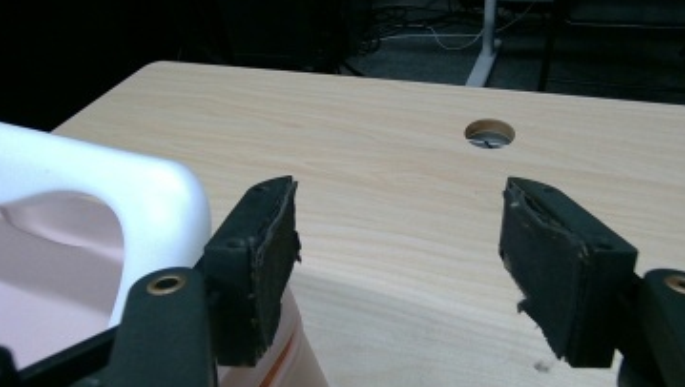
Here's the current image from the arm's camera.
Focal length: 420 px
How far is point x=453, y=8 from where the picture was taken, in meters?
2.033
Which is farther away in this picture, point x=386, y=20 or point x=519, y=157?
point x=386, y=20
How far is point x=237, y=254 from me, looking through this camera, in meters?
0.070
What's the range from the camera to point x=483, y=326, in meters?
0.279
